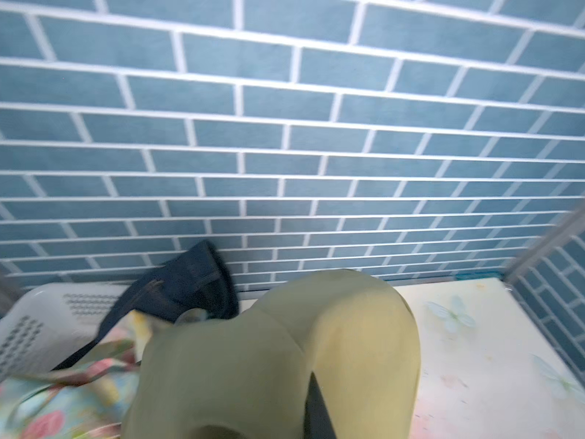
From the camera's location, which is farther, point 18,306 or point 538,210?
point 538,210

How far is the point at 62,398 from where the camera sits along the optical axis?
0.313 m

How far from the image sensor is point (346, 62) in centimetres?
30.1

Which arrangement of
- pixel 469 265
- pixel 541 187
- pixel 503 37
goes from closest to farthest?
pixel 503 37, pixel 541 187, pixel 469 265

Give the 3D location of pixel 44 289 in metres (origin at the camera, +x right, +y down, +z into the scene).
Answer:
(-0.434, 0.115, 0.431)

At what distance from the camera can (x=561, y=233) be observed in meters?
0.587

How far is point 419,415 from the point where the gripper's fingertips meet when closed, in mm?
518

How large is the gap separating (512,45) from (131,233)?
601 mm

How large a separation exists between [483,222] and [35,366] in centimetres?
95.6

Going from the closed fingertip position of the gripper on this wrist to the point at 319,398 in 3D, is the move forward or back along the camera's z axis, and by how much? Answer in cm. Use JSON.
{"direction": "back", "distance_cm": 1.8}

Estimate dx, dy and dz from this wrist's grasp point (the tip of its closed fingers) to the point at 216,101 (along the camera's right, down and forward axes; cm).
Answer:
(-9.2, -18.8, 21.7)

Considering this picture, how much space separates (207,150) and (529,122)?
502 mm

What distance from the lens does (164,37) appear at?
261 millimetres

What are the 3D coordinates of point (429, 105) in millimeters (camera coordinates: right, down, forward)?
(193, -148, 353)

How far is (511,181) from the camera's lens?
0.492 m

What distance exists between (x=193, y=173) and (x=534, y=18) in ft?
1.512

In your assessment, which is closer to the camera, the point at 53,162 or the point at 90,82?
the point at 90,82

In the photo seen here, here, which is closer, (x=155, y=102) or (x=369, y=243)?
(x=155, y=102)

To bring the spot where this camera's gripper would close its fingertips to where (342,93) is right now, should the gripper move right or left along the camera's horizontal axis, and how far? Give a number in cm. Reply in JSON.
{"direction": "right", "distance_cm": 6.3}

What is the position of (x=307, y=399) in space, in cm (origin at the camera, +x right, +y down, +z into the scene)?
(0.5, 5.2, 7.2)

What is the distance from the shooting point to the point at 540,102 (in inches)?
14.79

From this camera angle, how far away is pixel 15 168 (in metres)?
0.321

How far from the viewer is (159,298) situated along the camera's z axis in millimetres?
410

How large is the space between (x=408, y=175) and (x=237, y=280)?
415 mm

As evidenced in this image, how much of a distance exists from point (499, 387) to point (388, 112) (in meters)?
0.589

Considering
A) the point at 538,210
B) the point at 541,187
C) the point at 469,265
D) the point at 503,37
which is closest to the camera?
the point at 503,37

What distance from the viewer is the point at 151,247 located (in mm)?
452
